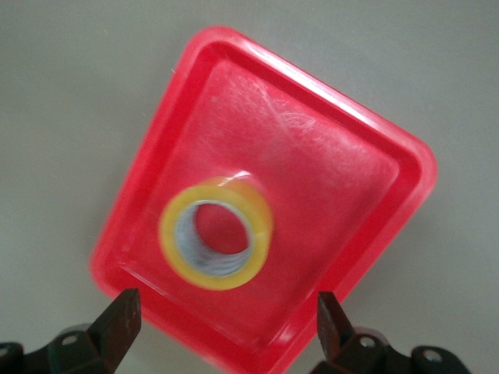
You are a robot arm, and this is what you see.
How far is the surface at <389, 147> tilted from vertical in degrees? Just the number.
25
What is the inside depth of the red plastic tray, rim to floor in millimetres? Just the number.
34
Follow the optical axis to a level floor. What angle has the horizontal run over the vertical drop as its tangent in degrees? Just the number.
17
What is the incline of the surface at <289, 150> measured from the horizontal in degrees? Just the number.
1
